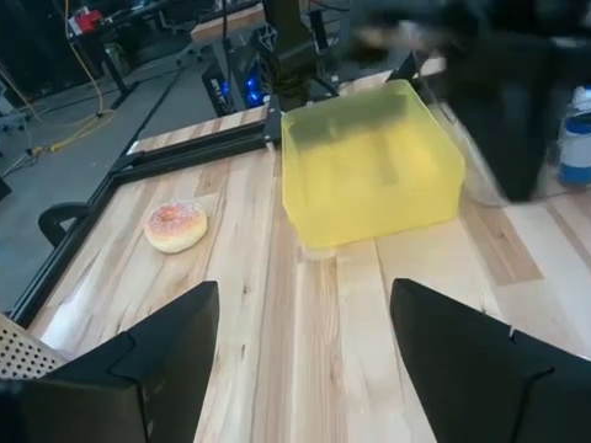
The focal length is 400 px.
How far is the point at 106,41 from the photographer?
426.6 centimetres

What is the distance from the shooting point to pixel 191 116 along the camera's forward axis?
323.6 cm

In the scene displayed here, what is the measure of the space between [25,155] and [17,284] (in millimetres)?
2353

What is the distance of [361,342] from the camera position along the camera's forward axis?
353 mm

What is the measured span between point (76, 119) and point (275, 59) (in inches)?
179.12

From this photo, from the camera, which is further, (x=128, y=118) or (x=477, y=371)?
(x=128, y=118)

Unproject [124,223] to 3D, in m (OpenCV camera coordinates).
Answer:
(-0.277, 0.003, 0.633)

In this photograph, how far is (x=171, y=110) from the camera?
3.509 m

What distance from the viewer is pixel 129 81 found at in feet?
15.291

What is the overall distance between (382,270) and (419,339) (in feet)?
1.067

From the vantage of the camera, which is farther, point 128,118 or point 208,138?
point 128,118

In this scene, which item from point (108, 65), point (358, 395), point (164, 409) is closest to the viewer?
point (164, 409)

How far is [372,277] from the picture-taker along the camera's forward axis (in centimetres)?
40.6

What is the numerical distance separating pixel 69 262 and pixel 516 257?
58.7cm

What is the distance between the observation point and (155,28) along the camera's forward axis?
4536 mm

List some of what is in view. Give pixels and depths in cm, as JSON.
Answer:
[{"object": "yellow bin", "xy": [369, 166], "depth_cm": 55.6}]

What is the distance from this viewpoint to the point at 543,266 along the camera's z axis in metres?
0.363

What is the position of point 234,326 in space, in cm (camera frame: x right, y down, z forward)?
(-6.3, 10.8, 40.7)
